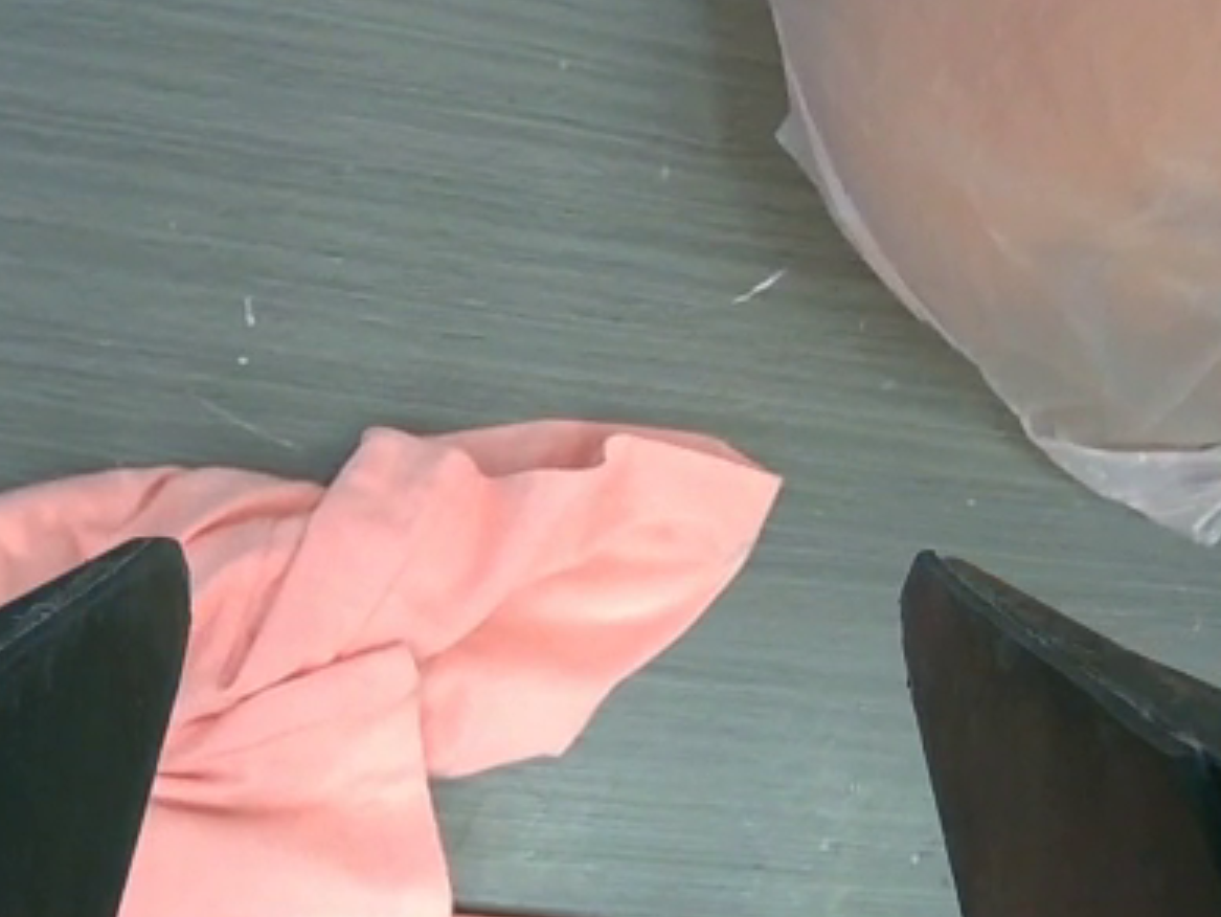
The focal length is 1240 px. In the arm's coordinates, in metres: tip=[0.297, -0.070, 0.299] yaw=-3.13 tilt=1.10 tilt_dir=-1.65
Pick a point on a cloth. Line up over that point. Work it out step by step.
Cloth: at (387, 708)
Going straight down, the gripper lands at: (408, 641)
Error right in the picture ≈ -0.005 m
Error up in the picture ≈ -0.021 m
Picture right, in the arm's axes = (cos(yaw), sin(yaw)) = (cos(-3.13), sin(-3.13)) = (-1.000, -0.012)
Picture up, in the arm's axes = (-sin(yaw), cos(yaw)) = (0.012, -1.000)
Move = error right × picture right + error up × picture up = -0.005 × (-1.000, -0.012) + (-0.021) × (0.012, -1.000) = (0.005, 0.021) m
Goal = tip + move = (0.297, -0.070) + (0.005, 0.021) = (0.302, -0.049) m
Length of the move = √(0.005² + 0.021²) = 0.022 m
Lined up before moving (within 0.02 m)? 0.022 ≥ 0.02, so no
